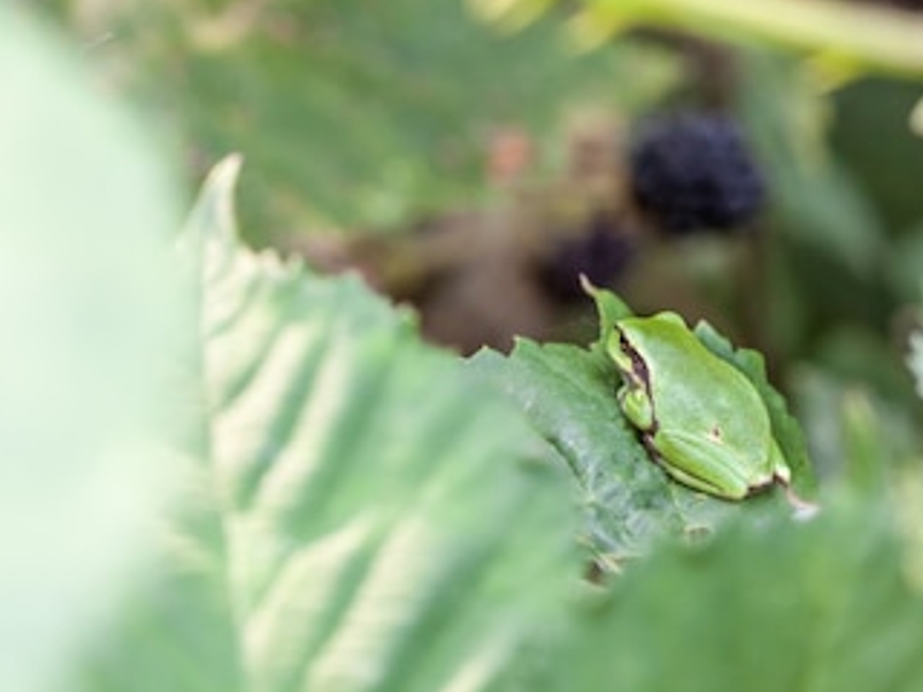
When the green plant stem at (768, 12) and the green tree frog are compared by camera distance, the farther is the green tree frog.
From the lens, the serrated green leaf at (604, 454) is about 0.486 metres away.
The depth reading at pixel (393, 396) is 0.413 metres.
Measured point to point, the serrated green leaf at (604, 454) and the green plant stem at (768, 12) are 0.112 metres apart.
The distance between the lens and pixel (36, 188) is 0.314 metres.
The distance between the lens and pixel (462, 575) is 0.407 metres.
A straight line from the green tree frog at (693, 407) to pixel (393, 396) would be 0.087 metres long.
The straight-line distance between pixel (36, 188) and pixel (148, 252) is 0.013 metres.
